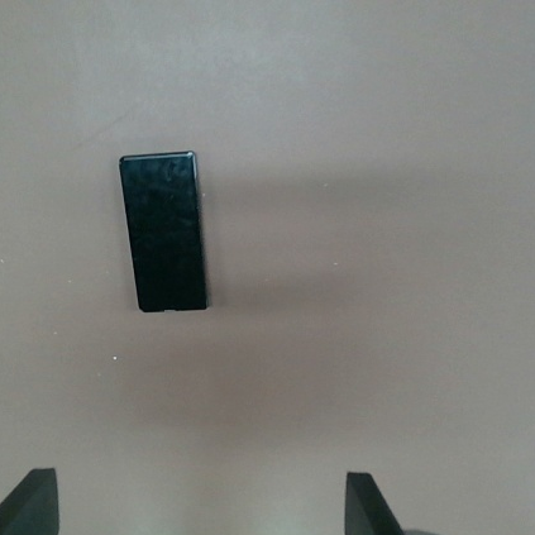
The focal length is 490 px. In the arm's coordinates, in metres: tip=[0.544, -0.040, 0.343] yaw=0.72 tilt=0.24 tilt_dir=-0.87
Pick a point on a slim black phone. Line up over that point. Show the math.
Slim black phone: pixel (161, 189)
Going straight down, the gripper lands at: (224, 243)
Gap right in the image ~ -0.059 m
Gap up in the image ~ 0.054 m
Image right, in the arm's axes = (cos(yaw), sin(yaw)) = (cos(0.72), sin(0.72)) = (0.752, 0.659)
Image up, in the arm's axes = (-sin(yaw), cos(yaw)) = (-0.659, 0.752)
Move = gap right * image right + gap up * image up = -0.059 * (0.752, 0.659) + 0.054 * (-0.659, 0.752) = (-0.080, 0.002) m
Goal = tip + move = (0.544, -0.040) + (-0.080, 0.002) = (0.464, -0.038) m
Distance to move = sqrt((-0.080)**2 + 0.002**2) = 0.080 m
Lined up before the move (within 0.02 m)? 0.080 >= 0.02, so no
